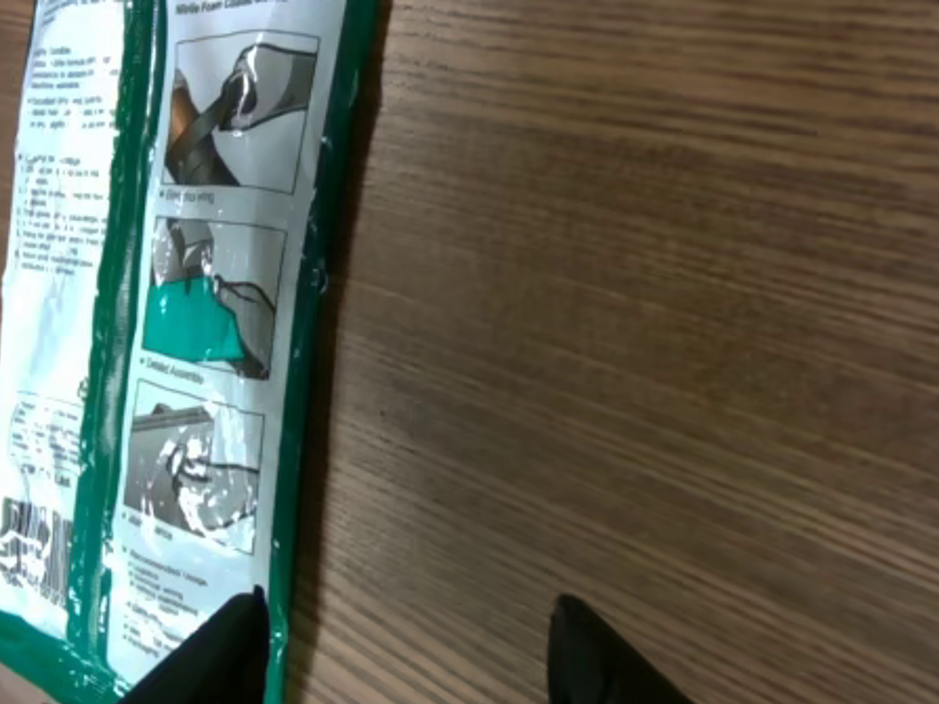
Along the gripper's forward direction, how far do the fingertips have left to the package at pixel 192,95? Approximately 12.7 centimeters.
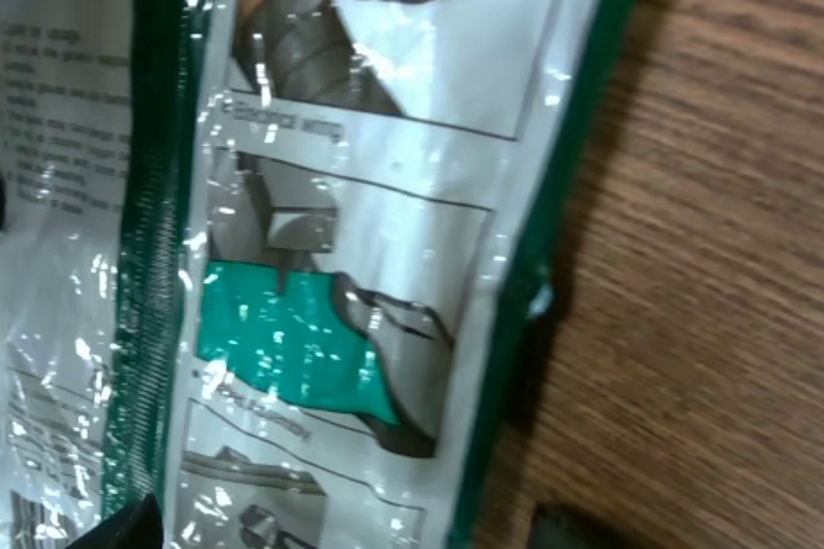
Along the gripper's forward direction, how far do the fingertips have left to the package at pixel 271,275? Approximately 1.8 centimeters.
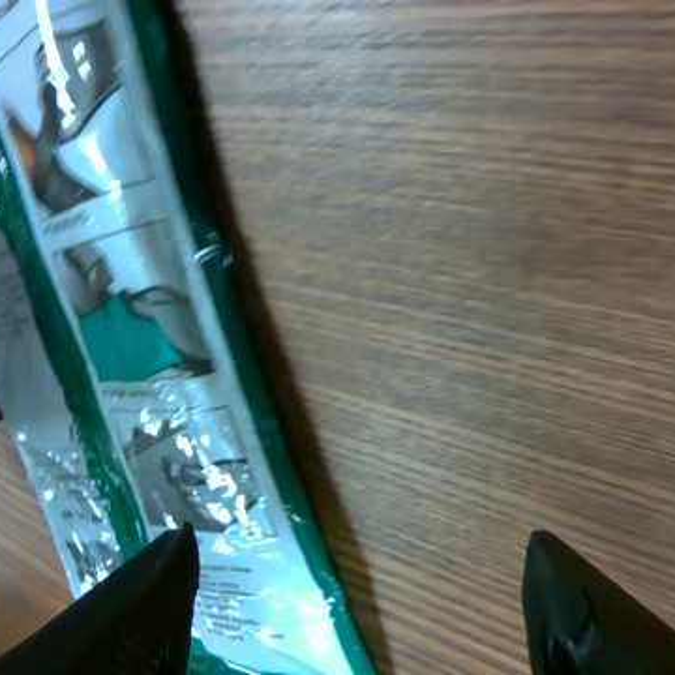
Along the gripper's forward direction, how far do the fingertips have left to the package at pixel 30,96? Approximately 9.1 centimeters.
